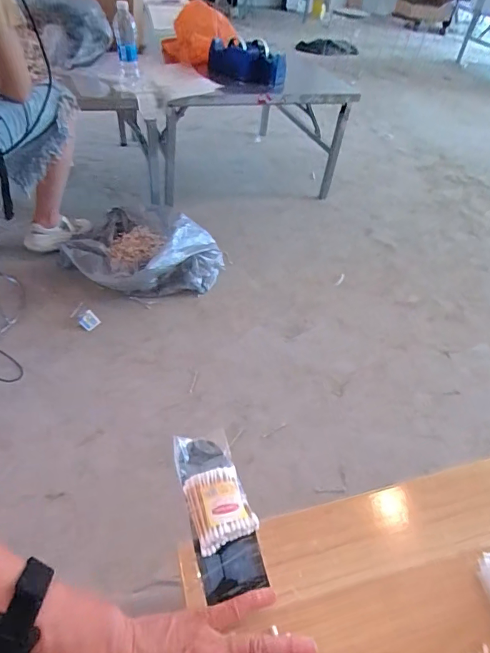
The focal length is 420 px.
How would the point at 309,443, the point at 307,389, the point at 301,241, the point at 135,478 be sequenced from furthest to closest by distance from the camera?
1. the point at 301,241
2. the point at 307,389
3. the point at 309,443
4. the point at 135,478

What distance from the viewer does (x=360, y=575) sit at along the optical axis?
414 mm

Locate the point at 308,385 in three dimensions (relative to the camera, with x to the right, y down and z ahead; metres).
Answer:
(0.181, 0.167, 1.203)

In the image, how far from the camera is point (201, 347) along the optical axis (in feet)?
4.166

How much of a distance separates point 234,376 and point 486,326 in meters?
0.887

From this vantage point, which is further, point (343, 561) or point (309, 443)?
point (309, 443)

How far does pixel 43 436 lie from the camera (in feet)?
3.309

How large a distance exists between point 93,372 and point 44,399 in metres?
0.137

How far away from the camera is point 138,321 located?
131.1 cm

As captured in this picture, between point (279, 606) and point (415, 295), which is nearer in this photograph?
point (279, 606)

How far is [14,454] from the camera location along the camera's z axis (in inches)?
38.40

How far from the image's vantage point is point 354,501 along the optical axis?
0.461 m

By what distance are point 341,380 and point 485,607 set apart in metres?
0.835

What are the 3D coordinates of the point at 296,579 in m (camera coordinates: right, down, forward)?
(0.049, 0.242, 0.406)

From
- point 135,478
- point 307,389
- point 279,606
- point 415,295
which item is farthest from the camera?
point 415,295

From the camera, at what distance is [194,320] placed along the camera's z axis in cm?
134.6

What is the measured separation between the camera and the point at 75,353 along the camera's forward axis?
3.933 ft

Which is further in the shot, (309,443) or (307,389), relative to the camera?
(307,389)

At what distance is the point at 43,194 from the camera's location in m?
1.266

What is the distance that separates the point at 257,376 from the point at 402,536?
30.35 inches

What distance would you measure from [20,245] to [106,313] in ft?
1.354

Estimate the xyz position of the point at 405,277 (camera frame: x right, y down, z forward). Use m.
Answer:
(0.591, -0.180, 1.565)

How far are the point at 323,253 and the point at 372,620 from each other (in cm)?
138.0
